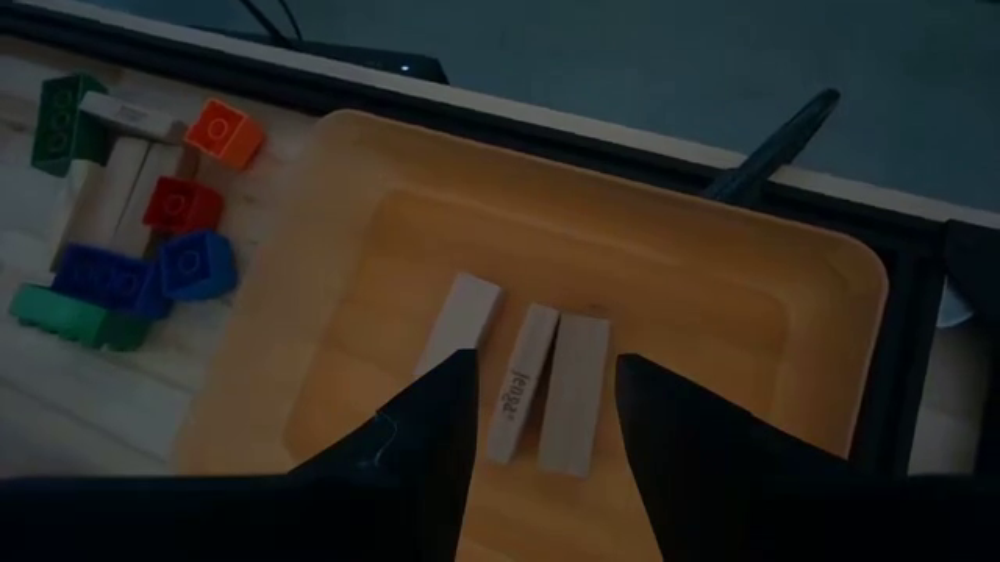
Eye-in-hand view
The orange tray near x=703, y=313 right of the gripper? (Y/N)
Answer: Y
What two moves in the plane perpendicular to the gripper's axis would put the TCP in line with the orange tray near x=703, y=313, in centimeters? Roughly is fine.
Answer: right 9 centimetres, then down 5 centimetres
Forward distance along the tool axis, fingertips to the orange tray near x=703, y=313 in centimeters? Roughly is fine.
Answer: 14 centimetres
